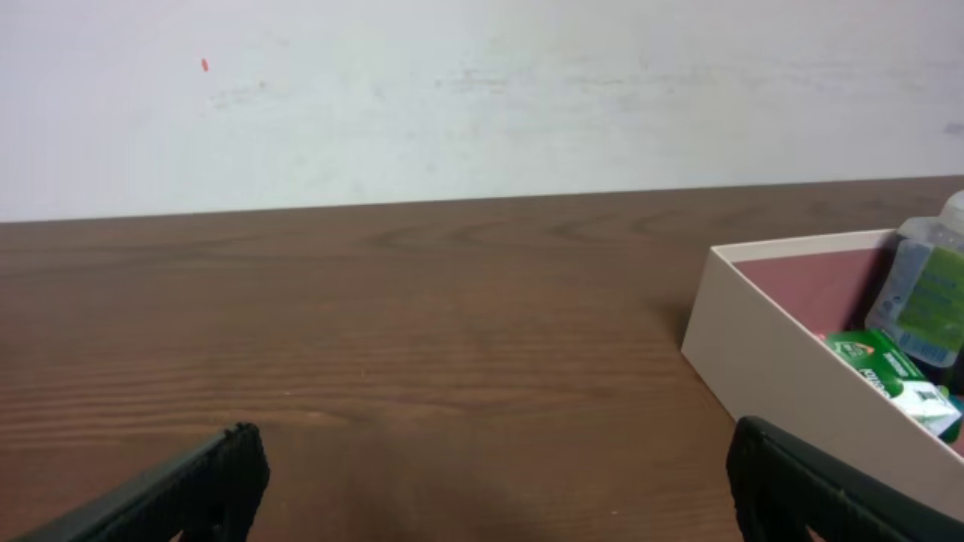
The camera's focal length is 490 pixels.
Tell me the along-axis distance from the gripper's tips to the bottle. (Unit: centimeters)

20.9 centimetres

Estimate the straight-line distance from the gripper tips to the green packet. (Unit: centimeters)

34.0 centimetres

In this wrist-cam shot, is the bottle on the left or the right side of the fingers?

right

